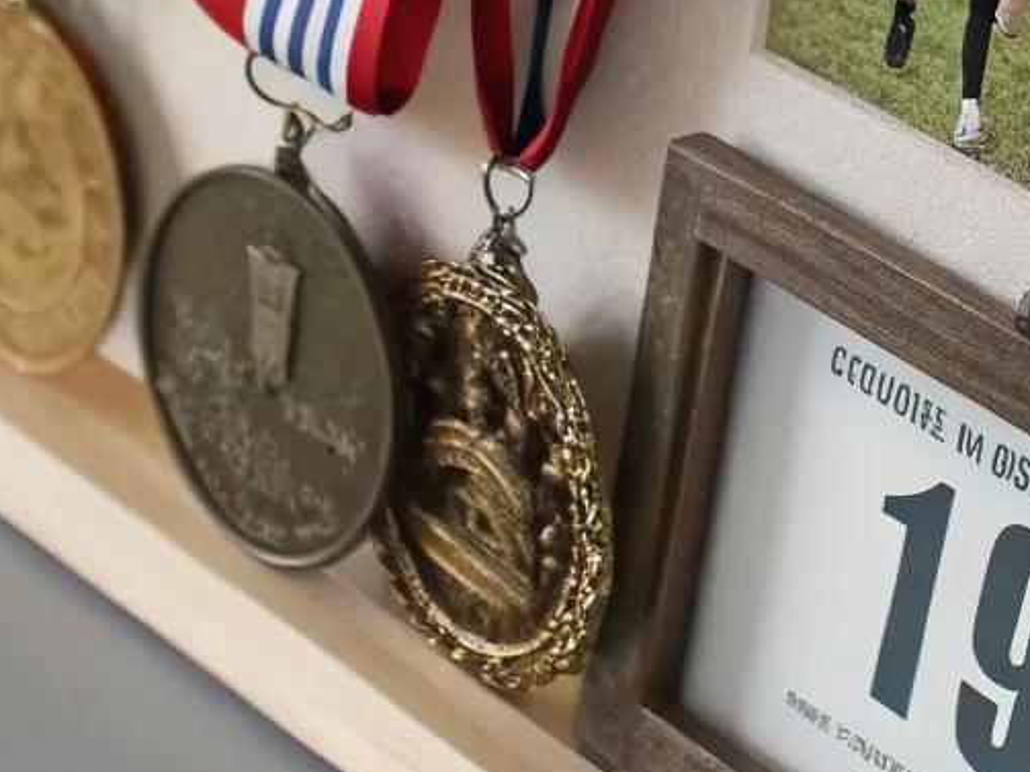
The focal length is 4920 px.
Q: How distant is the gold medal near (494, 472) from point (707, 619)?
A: 41 millimeters
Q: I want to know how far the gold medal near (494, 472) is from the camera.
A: 793 millimeters
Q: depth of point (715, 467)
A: 781 millimeters
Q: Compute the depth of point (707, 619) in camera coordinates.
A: 788 millimeters
